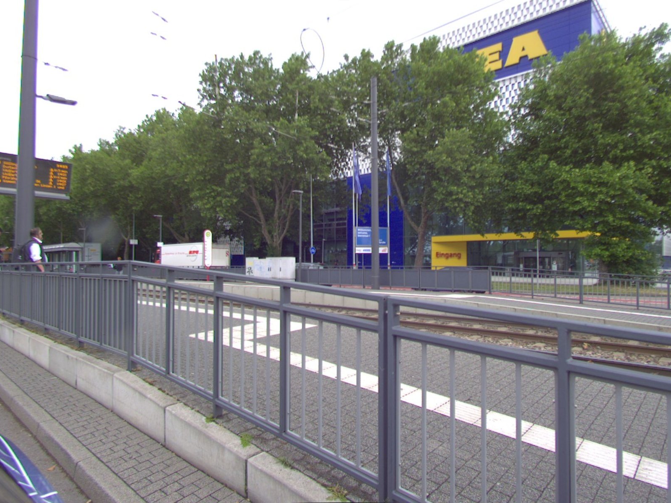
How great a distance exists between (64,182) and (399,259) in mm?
52472

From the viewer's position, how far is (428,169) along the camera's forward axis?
32776 millimetres

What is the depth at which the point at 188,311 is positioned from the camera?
25.2 ft

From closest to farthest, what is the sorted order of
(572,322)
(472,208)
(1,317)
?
(1,317) < (572,322) < (472,208)

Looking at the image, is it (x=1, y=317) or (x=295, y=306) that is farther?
(x=295, y=306)

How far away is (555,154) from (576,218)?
20.2 feet

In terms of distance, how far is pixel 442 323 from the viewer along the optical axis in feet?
35.9

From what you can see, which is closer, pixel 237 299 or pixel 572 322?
pixel 572 322

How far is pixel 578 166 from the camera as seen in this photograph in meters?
27.8

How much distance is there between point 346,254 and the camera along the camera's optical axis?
78.6 m

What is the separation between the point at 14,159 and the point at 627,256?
2999cm

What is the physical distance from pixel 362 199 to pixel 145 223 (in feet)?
114

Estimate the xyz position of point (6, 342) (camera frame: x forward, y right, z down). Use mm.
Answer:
(6504, -4988, 1344)

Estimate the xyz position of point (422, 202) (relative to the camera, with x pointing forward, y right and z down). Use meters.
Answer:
(39.69, 8.32, -4.53)

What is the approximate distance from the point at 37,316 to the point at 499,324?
920 centimetres

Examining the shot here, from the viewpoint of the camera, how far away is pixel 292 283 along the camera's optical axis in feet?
69.6

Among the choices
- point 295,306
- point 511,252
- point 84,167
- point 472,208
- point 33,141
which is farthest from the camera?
point 511,252

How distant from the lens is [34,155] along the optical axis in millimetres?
8810

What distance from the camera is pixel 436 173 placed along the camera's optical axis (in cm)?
3284

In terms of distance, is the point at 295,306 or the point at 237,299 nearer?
the point at 295,306

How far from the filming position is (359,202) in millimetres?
37446

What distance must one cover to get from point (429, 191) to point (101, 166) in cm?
3534

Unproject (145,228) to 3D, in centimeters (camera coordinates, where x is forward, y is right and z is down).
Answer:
(5904, -2641, -310)
